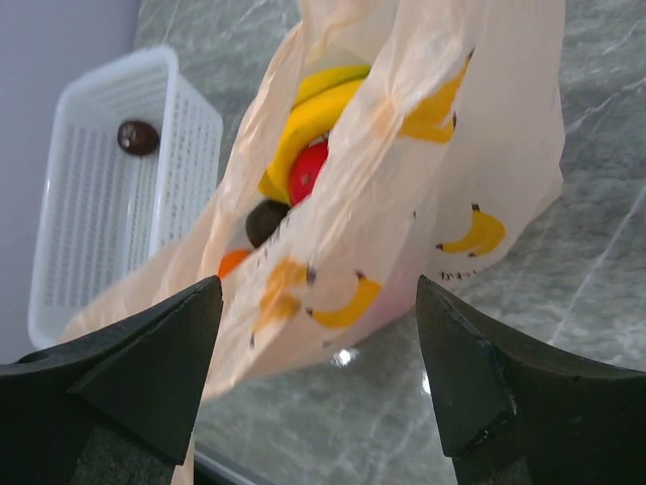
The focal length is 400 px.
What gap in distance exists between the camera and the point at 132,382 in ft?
0.278

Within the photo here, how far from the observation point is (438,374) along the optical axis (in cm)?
11.8

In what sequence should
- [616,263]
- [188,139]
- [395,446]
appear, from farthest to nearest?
1. [188,139]
2. [395,446]
3. [616,263]

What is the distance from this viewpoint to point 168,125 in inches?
15.45

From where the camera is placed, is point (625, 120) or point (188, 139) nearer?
point (625, 120)

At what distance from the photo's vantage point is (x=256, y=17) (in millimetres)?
496

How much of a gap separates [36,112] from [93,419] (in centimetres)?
66.8

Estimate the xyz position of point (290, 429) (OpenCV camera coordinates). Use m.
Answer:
(-0.041, 0.191, 0.399)

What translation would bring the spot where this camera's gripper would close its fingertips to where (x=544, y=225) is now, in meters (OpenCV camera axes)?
(0.166, -0.030, 0.148)

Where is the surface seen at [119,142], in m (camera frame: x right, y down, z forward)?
(-0.289, -0.134, 0.538)

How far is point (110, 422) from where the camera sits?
3.02 inches

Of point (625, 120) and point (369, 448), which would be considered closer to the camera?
point (625, 120)

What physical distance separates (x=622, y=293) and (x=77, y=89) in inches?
24.86

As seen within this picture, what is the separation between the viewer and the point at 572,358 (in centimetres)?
7.9

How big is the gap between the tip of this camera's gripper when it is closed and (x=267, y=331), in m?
0.037

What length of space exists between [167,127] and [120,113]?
0.697ft

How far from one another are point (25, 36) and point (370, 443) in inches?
27.18

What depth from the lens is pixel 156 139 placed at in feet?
1.810

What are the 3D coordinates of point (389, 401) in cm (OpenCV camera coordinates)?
(5.1, 14.1, 34.7)

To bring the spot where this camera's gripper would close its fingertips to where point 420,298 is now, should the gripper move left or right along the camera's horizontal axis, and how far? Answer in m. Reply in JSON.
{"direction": "right", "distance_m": 0.038}

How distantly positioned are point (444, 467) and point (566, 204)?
226 millimetres

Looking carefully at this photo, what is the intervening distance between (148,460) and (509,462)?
0.079 metres

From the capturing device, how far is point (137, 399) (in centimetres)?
8.7

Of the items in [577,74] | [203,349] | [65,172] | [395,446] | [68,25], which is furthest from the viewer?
[68,25]

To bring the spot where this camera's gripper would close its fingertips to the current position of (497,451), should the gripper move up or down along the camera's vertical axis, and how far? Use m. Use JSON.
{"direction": "down", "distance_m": 0.023}

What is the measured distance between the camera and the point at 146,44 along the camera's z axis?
2.065 ft

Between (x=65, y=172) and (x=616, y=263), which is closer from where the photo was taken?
(x=616, y=263)
